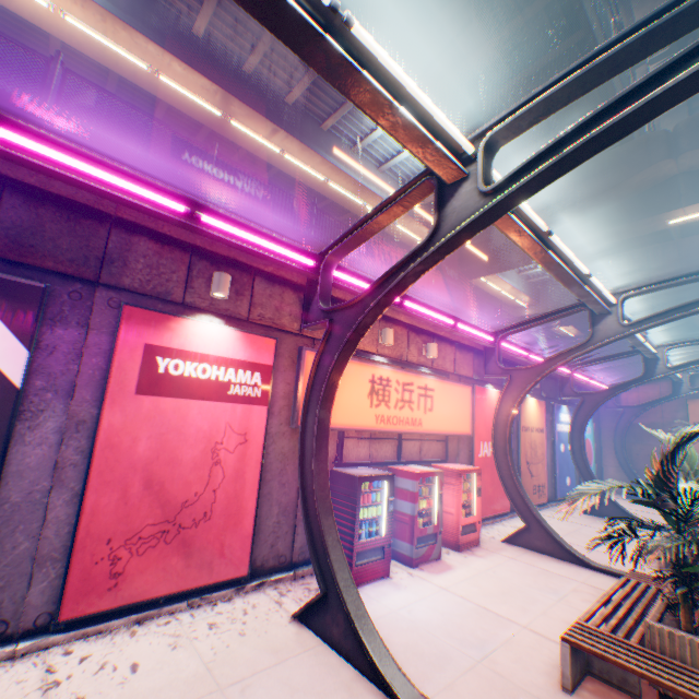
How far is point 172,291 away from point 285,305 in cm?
220

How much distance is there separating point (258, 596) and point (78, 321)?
5.31 m

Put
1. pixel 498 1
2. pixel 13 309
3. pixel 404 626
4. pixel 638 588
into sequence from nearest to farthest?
pixel 13 309
pixel 404 626
pixel 638 588
pixel 498 1

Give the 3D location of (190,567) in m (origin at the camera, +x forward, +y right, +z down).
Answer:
(5.59, -2.54, 3.48)

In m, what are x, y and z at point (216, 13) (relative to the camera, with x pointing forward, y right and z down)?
(11.20, -4.25, -10.76)

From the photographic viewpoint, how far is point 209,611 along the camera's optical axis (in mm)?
5496

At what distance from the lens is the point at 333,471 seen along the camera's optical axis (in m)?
7.48

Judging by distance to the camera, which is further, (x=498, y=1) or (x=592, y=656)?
(x=498, y=1)

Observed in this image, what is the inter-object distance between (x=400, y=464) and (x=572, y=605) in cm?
427

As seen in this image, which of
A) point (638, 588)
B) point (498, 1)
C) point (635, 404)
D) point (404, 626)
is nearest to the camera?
point (404, 626)

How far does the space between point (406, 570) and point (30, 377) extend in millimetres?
7630

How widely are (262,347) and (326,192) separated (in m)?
12.9

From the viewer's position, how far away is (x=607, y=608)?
5.29 meters

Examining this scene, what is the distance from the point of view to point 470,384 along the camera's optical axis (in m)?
11.5

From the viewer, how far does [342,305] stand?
600cm

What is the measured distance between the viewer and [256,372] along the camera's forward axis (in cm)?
665

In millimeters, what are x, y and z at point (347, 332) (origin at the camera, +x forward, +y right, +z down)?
(5867, -28, -284)

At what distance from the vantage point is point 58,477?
474 cm

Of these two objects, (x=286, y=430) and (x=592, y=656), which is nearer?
(x=592, y=656)

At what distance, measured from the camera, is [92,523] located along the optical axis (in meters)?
4.82

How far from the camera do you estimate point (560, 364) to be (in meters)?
9.80

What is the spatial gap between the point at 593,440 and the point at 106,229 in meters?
25.2

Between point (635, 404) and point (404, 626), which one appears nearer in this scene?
point (404, 626)
